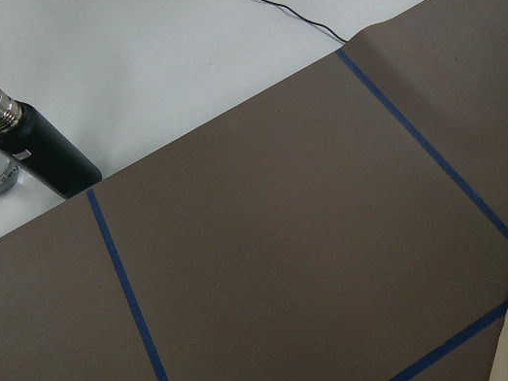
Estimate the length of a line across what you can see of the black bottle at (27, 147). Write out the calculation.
Actual span ≈ 6.4 cm
Edge pixels: (17, 162), (47, 122)
Span in the image = √((47 − 17)² + (162 − 122)²) = 50 px
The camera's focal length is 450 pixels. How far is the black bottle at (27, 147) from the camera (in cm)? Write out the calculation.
Depth = focal length × actual span / span in the image = 450 × 6.4 / 50 = 57.6 cm
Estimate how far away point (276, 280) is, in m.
0.513
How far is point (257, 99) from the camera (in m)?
0.638
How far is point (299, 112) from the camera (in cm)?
61.7
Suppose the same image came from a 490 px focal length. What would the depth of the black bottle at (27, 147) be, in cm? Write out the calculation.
Depth = focal length × actual span / span in the image = 490 × 6.4 / 50 = 62.7 cm
